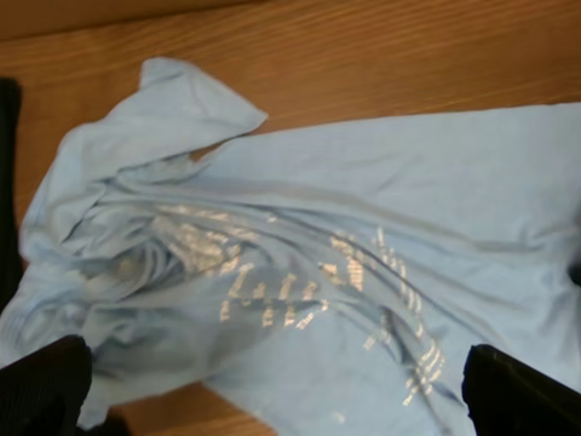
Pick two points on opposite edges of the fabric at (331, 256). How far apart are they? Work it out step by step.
Physical size ≈ 51.5 cm
Endpoints: (22, 234), (565, 274)
Size in pixels = √((565 - 22)² + (274 - 234)²) = 544 px
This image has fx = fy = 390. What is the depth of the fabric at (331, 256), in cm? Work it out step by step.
Distance = focal length · physical size / size in pixels = 390 · 51.5 / 544 = 36.9 cm
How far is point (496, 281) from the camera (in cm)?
38.7
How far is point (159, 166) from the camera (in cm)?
36.7
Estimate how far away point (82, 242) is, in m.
0.349
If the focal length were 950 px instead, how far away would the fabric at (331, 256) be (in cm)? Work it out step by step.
Distance = focal length · physical size / size in pixels = 950 · 51.5 / 544 = 89.9 cm
